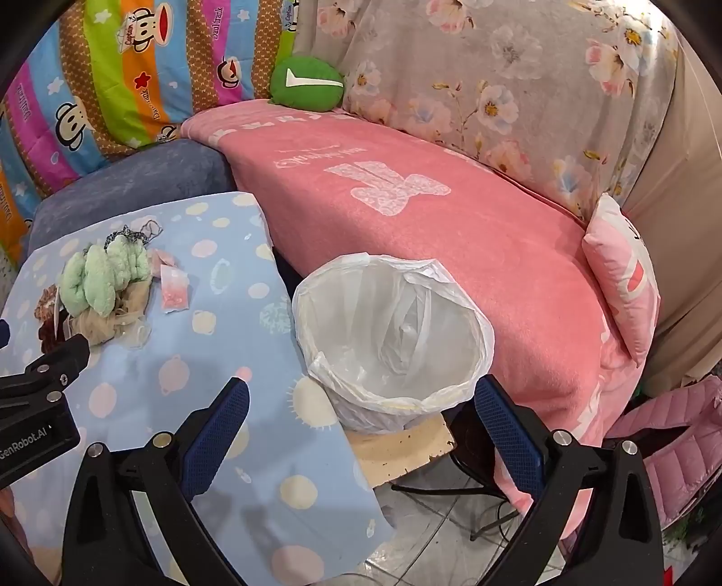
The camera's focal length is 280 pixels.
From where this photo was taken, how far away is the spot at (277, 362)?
29.9 cm
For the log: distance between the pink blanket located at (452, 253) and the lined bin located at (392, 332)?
17.9 cm
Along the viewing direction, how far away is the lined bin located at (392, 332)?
50.9 cm
